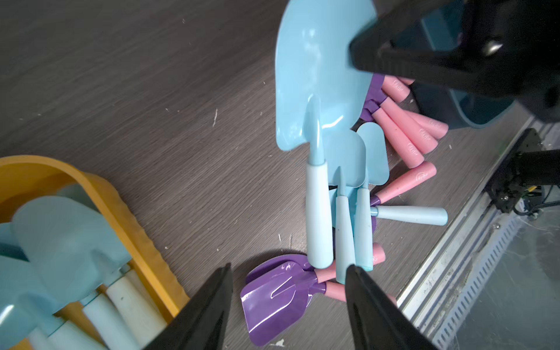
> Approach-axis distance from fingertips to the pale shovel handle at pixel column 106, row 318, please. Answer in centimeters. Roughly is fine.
5 cm.
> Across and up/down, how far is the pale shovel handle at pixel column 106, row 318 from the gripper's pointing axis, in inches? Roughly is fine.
Move 7 in left and 5 in down.
